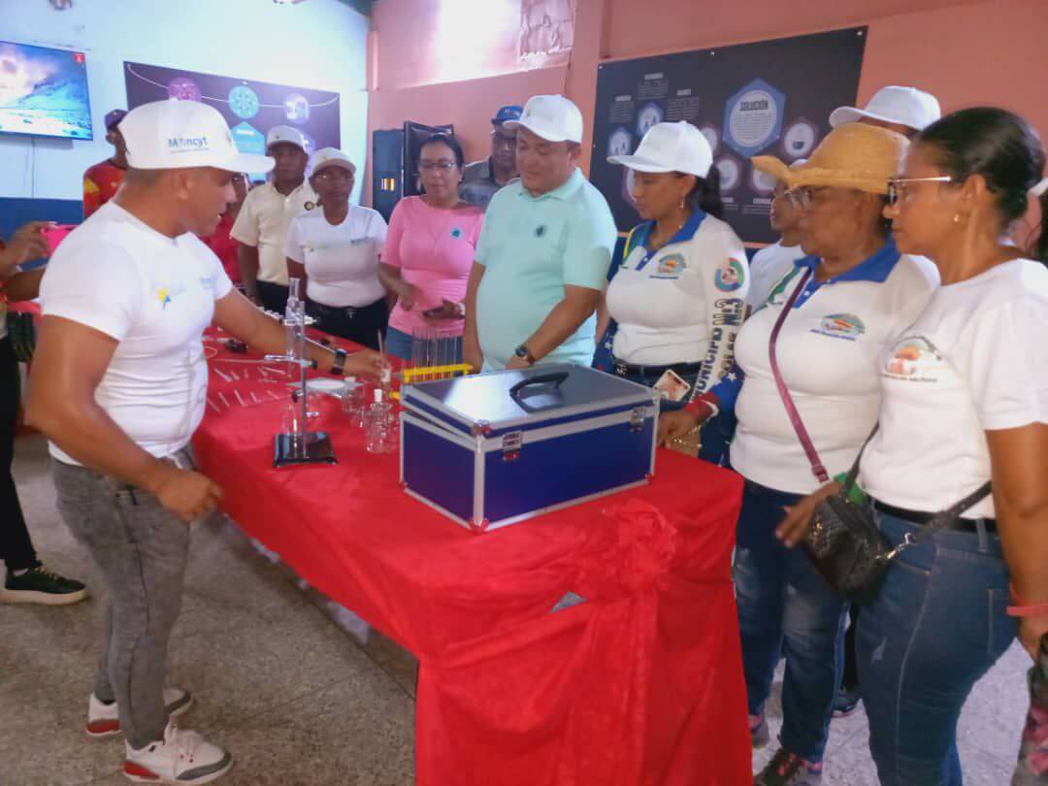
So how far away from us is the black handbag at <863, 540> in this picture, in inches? 59.8
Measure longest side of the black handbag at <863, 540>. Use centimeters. 31.7
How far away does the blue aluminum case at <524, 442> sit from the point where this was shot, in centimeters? 151.5
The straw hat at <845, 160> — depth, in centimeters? 171.1
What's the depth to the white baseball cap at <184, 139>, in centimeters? 163.1
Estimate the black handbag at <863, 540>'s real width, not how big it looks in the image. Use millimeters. 198
